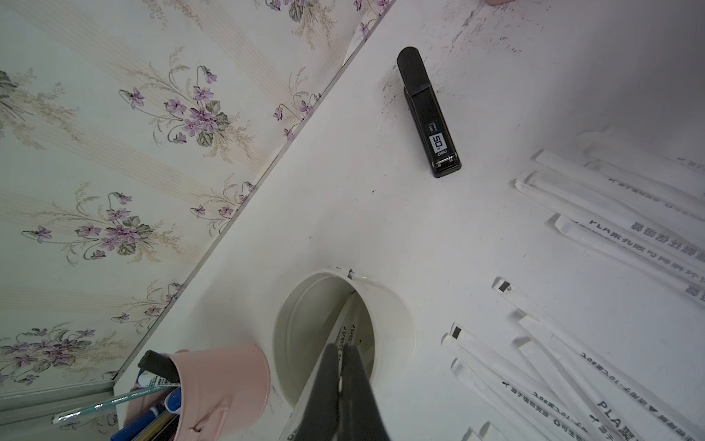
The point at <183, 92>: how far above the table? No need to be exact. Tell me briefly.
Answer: Relative to the table, the height of the point at <183, 92> is 153 millimeters.
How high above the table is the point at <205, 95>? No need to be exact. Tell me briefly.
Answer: Measured up from the table, the point at <205, 95> is at 130 millimeters.
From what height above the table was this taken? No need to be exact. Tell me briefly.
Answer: The lens's height over the table is 283 millimeters.
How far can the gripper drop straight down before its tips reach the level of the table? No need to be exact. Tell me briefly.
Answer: To bring its tips level with the table, the hand must descend 188 millimeters.
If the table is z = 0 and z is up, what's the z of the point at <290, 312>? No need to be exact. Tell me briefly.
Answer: Measured up from the table, the point at <290, 312> is at 104 millimeters.
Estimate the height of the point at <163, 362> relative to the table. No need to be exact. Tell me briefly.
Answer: Measured up from the table, the point at <163, 362> is at 121 millimeters.
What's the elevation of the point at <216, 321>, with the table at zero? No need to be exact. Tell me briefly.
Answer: Relative to the table, the height of the point at <216, 321> is 0 millimeters.
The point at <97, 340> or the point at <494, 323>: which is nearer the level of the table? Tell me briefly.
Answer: Of the point at <97, 340> and the point at <494, 323>, the point at <494, 323> is lower.
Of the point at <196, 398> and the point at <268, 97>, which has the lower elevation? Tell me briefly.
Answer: Of the point at <196, 398> and the point at <268, 97>, the point at <268, 97> is lower.
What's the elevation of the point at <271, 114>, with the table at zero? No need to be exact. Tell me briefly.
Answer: The point at <271, 114> is 36 millimeters above the table.
